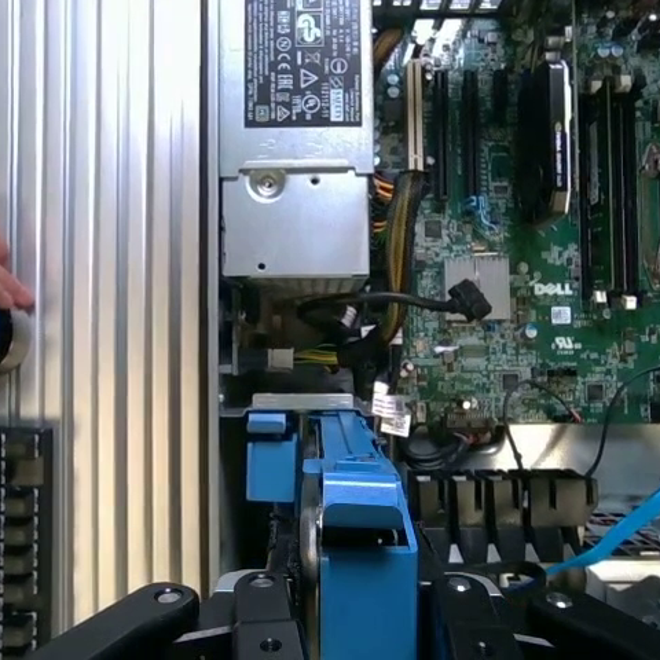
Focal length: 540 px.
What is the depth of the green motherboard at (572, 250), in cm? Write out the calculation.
True size ~ 23.4 cm
Opposite edges: (572, 30), (572, 404)
Size in pixels = 404 - 30 = 374 px
Distance = focal length * true size / size in pixels = 540 * 23.4 / 374 = 33.8 cm
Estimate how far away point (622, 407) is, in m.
0.37
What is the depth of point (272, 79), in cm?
23.2
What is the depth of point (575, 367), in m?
0.37
